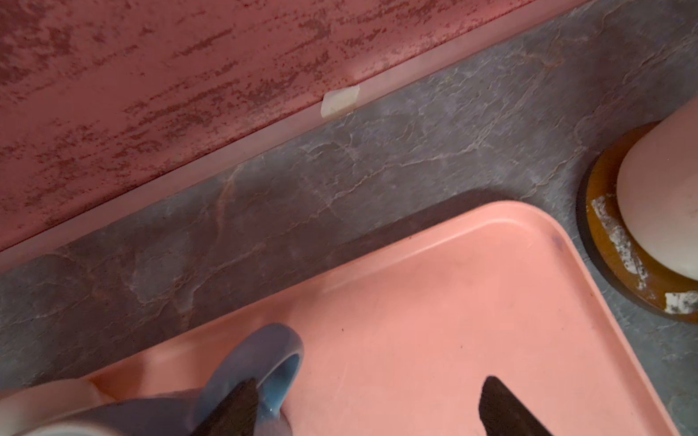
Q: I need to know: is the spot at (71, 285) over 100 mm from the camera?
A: yes
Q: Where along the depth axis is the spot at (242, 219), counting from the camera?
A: Its depth is about 221 mm.
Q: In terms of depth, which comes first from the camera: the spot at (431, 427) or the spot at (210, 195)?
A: That would be the spot at (431, 427).
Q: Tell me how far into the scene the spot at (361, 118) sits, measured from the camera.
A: Around 221 mm.
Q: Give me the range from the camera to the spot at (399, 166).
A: Somewhere near 206 mm.
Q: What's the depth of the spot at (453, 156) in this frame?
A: It's roughly 199 mm from the lens.
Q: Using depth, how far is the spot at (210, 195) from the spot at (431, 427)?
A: 206 mm
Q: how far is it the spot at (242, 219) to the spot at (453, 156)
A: About 153 mm.
